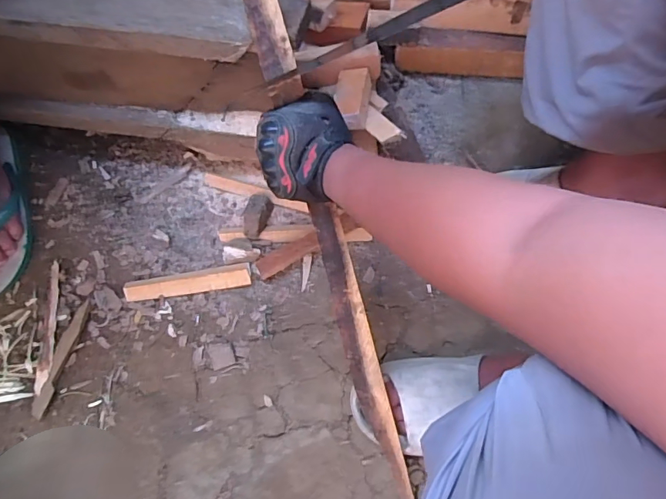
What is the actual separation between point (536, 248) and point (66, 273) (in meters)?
0.660

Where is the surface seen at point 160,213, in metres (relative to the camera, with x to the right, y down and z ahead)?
(-0.261, -0.054, 0.713)

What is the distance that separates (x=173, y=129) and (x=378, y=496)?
562 mm

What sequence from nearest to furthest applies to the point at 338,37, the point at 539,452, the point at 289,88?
the point at 539,452
the point at 289,88
the point at 338,37

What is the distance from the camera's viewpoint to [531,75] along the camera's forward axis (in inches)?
23.63

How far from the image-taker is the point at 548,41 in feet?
1.815

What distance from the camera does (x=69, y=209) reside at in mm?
709

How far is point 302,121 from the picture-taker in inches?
19.17

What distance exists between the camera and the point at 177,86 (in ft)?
2.021

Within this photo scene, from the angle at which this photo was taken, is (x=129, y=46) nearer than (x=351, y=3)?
Yes

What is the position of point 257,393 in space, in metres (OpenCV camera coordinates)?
(-0.104, 0.198, 0.649)

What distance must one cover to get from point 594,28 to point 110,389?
736mm

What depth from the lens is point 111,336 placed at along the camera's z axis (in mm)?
672

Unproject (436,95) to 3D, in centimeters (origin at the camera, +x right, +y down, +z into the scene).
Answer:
(16.5, -24.5, 75.2)

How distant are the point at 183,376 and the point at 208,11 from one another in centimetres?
47.1

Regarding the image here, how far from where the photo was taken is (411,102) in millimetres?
754

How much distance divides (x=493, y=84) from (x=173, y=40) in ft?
1.600

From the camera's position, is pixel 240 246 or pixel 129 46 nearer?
pixel 129 46

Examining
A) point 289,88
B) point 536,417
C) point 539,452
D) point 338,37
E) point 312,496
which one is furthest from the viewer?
point 338,37

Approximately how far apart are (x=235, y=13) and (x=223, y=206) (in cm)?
27.6

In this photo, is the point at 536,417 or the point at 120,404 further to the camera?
the point at 120,404

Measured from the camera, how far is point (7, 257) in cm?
66.3

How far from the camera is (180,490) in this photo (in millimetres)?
625
